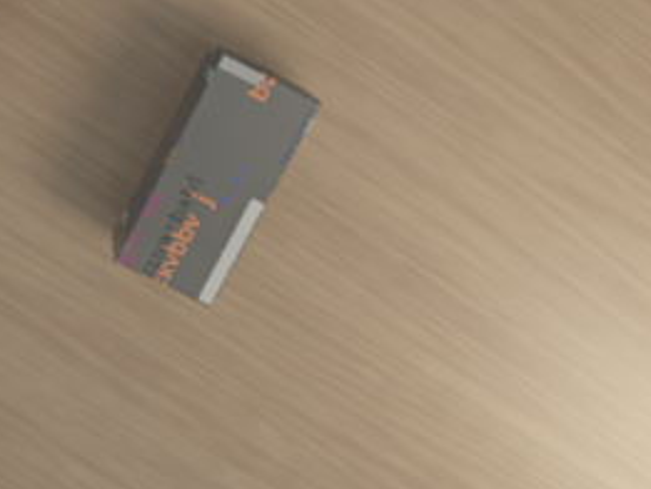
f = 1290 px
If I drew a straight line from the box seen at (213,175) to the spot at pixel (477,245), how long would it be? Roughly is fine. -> 109 mm
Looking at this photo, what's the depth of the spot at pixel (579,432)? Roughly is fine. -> 501 mm
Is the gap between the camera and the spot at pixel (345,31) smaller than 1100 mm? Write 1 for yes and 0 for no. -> 1
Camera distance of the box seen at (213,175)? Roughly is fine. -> 415 mm
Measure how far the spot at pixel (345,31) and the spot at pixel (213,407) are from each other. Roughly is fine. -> 143 mm
